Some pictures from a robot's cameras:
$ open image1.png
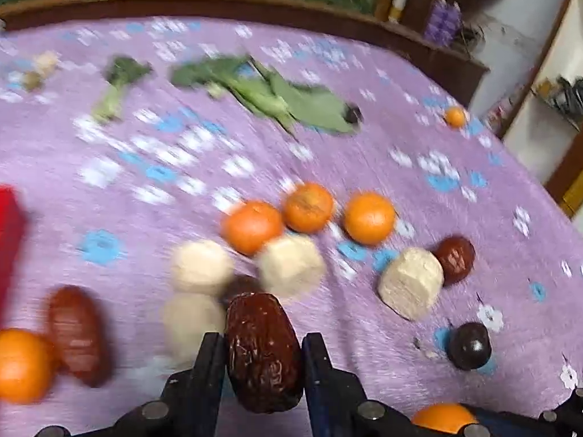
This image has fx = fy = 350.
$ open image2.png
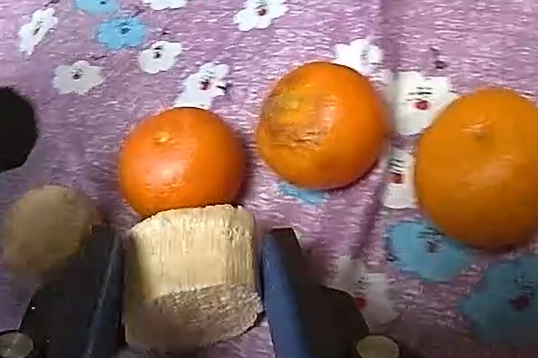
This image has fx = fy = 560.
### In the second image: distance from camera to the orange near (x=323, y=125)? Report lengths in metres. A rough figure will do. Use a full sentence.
From the lens, the orange near (x=323, y=125) is about 0.13 meters away.

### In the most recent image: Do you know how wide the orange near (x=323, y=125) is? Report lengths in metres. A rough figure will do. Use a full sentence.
Width-wise, the orange near (x=323, y=125) comes in at 0.03 meters.

